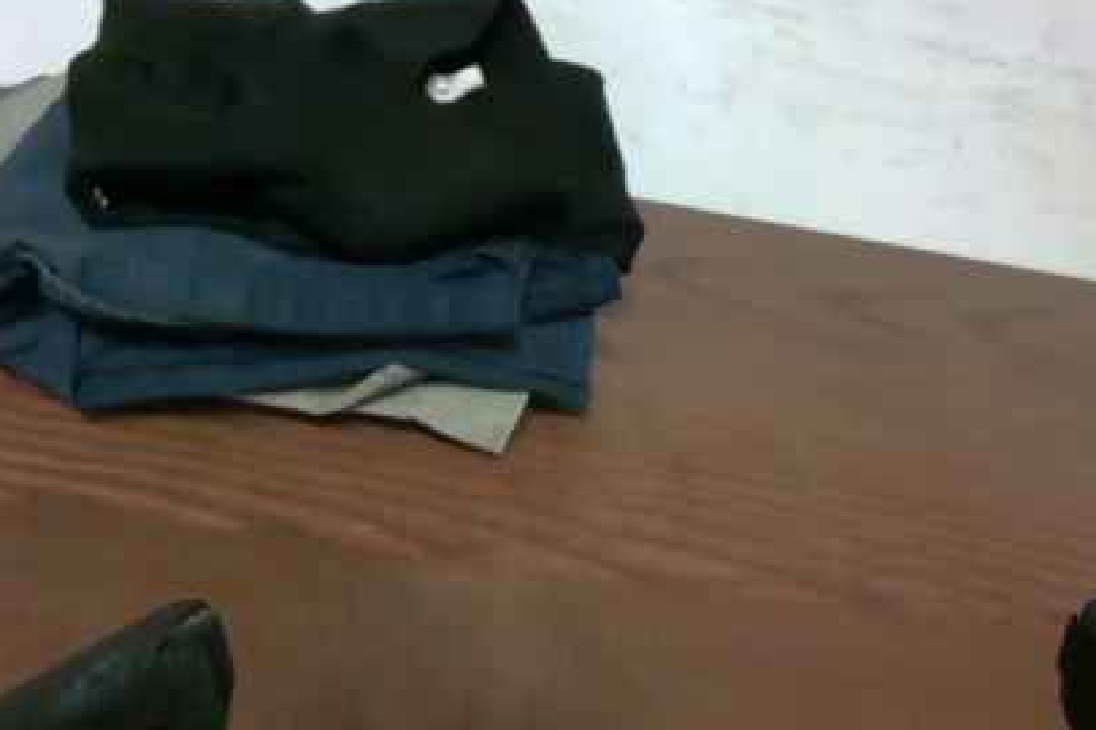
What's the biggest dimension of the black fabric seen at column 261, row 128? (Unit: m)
0.223 m
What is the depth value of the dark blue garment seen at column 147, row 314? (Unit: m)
0.308 m
